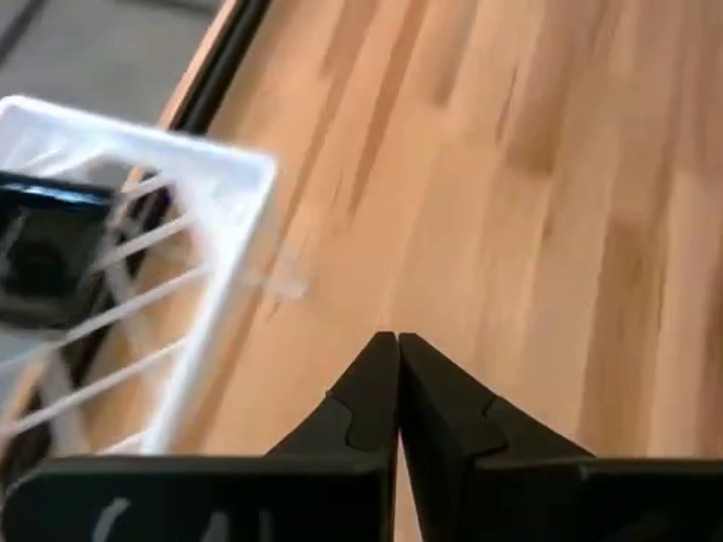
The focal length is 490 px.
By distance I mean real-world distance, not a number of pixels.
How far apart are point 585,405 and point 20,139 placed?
1.123 ft

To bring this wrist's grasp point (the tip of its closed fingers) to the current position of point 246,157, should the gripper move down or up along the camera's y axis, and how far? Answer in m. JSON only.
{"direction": "up", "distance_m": 0.068}

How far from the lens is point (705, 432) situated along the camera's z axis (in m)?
0.303

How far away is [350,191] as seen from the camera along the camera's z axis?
37.2 cm

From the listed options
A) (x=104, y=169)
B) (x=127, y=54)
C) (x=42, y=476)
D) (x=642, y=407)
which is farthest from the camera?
(x=127, y=54)

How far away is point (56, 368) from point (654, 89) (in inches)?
19.47

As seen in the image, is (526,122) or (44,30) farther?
(44,30)

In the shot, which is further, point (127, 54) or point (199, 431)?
point (127, 54)

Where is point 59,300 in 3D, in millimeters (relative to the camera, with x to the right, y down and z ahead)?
(-113, 11, 181)

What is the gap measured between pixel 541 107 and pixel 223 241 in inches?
12.12

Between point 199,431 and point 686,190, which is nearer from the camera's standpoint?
point 199,431

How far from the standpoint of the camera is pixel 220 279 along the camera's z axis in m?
0.186

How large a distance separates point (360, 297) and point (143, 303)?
15.3 centimetres

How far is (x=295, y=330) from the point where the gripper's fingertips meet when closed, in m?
0.234

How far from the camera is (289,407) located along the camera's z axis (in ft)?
1.041

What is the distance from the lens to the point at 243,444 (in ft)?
1.016

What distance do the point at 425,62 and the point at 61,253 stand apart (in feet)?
1.086

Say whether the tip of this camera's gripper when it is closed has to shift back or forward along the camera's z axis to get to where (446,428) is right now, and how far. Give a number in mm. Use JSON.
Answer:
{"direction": "back", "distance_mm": 42}

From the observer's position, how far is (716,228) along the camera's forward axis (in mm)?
352

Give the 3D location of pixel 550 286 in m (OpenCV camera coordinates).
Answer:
(0.132, 0.011, 0.341)

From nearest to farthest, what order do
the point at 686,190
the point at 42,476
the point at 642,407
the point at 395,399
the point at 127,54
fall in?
the point at 42,476
the point at 395,399
the point at 642,407
the point at 686,190
the point at 127,54

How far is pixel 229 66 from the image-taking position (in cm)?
40.6

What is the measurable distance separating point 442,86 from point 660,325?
0.245 m

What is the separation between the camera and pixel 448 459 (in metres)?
0.069

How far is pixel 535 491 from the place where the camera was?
4.5 centimetres

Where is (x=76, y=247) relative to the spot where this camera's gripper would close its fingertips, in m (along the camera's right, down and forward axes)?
(-0.121, -0.029, 0.079)

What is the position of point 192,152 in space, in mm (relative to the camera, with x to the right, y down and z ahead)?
(-72, -50, 206)
